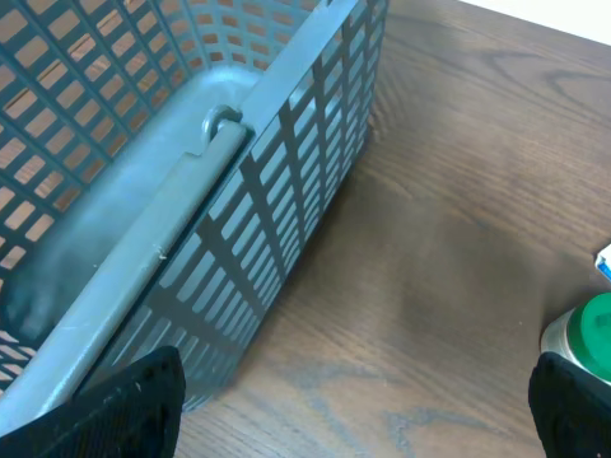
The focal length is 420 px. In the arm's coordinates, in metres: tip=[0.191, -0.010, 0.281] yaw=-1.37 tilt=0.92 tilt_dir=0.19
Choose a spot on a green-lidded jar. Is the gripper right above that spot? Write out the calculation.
Green-lidded jar: pixel (607, 336)
Going straight down, the gripper lands at: (350, 421)
Error right in the image ≈ 0.191 m
Error up in the image ≈ 0.055 m
Image right, in the arm's axes = (cos(yaw), sin(yaw)) = (cos(-1.37), sin(-1.37)) = (0.199, -0.980)
Image up, in the arm's axes = (-sin(yaw), cos(yaw)) = (0.980, 0.199)
Move = error right × image right + error up × image up = 0.191 × (0.199, -0.980) + 0.055 × (0.980, 0.199) = (0.092, -0.176) m
Target = tip + move = (0.191, -0.010) + (0.092, -0.176) = (0.283, -0.186) m
Distance to move = √(0.092² + (-0.176)²) = 0.199 m
Lined up (within 0.02 m)? 0.199 ≥ 0.02, so no
